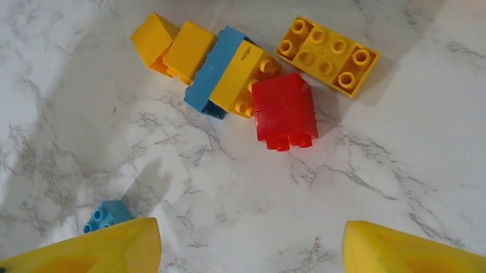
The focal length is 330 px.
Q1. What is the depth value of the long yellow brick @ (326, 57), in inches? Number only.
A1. 8.4

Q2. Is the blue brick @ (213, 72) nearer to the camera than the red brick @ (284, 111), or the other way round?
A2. red brick

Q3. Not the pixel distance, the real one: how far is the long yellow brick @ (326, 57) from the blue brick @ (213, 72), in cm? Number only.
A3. 7.8

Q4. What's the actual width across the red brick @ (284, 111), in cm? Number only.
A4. 3.9

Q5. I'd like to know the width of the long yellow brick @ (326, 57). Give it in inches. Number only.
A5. 1.3

